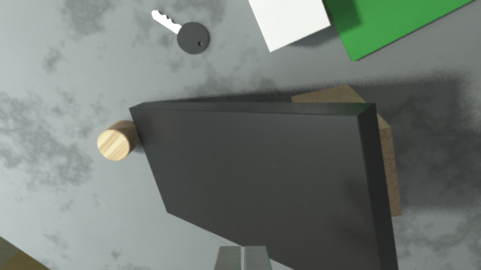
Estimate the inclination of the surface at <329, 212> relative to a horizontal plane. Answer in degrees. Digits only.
42
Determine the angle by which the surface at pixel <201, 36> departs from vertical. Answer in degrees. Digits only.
90
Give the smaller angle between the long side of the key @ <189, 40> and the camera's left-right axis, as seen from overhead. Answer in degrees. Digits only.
24
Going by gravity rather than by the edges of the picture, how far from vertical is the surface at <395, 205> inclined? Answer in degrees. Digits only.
90
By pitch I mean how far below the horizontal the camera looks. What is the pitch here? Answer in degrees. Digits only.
70
